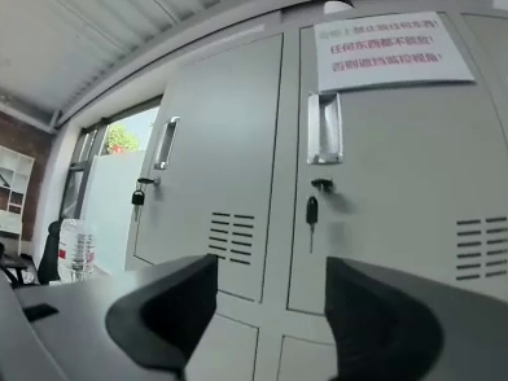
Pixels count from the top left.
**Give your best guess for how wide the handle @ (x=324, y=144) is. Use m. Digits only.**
0.040

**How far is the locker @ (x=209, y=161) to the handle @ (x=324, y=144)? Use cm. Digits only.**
17.2

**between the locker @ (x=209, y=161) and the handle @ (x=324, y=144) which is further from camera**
locker

